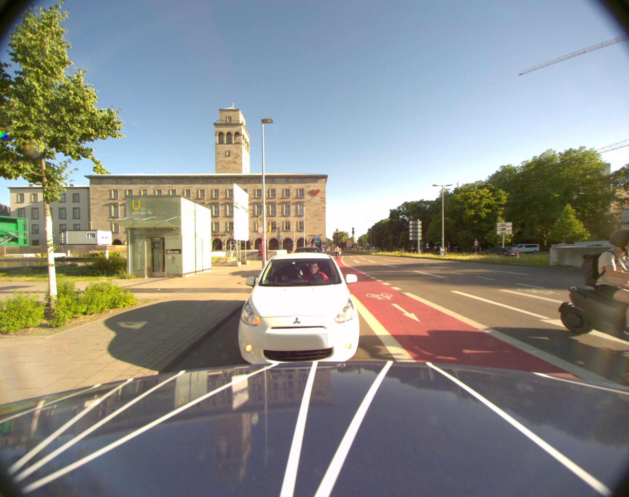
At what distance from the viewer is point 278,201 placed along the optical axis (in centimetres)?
5574

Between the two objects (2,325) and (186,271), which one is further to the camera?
(186,271)

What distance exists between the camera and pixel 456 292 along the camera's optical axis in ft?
25.4

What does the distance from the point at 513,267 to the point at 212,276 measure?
18.8 metres

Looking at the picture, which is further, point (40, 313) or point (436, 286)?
point (436, 286)

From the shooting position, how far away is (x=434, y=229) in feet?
178

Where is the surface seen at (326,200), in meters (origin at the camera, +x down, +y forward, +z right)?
(-12.83, 56.00, 2.69)

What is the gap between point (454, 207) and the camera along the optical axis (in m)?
52.8

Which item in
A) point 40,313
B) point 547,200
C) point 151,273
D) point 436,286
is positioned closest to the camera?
point 40,313

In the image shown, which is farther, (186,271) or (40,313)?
(186,271)

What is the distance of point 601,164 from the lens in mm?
50554

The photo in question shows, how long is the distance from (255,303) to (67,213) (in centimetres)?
8542

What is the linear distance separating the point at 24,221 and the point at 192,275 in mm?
67223

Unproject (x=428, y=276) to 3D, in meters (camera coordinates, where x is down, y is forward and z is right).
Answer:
(1.35, 11.81, 6.01)

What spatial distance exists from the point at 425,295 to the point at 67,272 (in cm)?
1973

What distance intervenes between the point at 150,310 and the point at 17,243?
72045 mm

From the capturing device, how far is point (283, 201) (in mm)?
55828

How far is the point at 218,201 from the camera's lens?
182 ft

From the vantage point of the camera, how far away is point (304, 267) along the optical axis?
4.09 meters

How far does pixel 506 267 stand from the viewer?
1443cm

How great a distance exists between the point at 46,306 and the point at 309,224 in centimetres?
5142

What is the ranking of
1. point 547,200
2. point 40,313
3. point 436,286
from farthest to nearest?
point 547,200 > point 436,286 > point 40,313

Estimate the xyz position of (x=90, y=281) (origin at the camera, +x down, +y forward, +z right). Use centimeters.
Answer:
(150, 1076, -1095)
